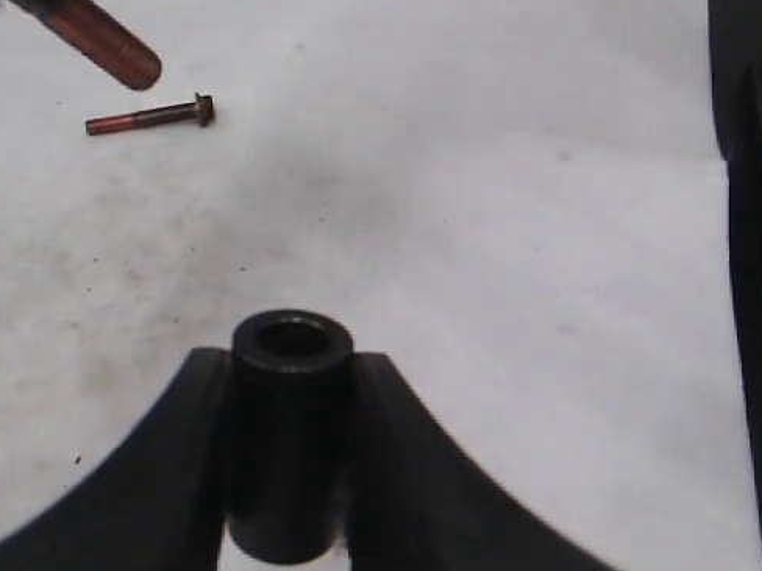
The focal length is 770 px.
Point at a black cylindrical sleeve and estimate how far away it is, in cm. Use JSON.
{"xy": [289, 437], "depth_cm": 10.6}
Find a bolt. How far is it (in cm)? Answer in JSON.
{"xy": [94, 22], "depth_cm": 14.8}
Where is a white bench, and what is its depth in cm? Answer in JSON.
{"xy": [484, 173], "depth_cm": 40.7}
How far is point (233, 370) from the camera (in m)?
0.108
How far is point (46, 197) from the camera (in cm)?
40.4
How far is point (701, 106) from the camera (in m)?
0.443
